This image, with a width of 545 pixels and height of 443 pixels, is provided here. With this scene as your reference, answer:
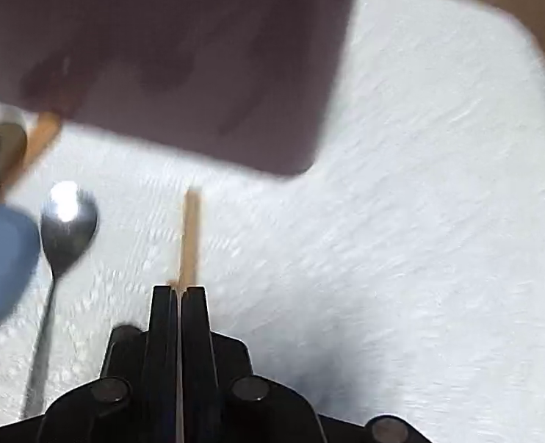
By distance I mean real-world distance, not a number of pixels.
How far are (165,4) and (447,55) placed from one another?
0.681 ft

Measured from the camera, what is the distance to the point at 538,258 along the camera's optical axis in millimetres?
188

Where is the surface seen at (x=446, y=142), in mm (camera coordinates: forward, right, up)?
(223, 93, 39)

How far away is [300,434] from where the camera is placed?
70mm

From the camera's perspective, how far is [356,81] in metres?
0.241

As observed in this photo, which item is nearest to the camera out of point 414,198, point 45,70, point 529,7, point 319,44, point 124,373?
point 124,373

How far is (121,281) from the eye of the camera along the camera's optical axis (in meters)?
0.163

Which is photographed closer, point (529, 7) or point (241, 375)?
point (241, 375)

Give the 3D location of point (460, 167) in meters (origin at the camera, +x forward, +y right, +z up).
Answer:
(0.213, 0.095, 0.024)

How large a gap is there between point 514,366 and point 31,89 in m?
0.247

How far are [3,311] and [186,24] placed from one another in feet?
0.397

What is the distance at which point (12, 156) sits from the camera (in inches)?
7.20

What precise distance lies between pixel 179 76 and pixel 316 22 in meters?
0.058

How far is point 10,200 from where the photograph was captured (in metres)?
0.176

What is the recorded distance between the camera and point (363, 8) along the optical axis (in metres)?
0.291

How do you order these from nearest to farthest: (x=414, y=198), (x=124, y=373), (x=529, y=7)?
1. (x=124, y=373)
2. (x=414, y=198)
3. (x=529, y=7)

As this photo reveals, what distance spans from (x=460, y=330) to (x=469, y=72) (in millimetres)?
174

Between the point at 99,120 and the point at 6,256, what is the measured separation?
78 millimetres

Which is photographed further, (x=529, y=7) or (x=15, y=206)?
(x=529, y=7)

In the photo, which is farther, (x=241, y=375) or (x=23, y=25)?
(x=23, y=25)

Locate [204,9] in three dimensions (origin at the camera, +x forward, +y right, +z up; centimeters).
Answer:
(13.2, -2.0, 6.8)

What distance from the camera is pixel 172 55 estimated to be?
15.2 centimetres

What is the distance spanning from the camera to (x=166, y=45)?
0.148 m
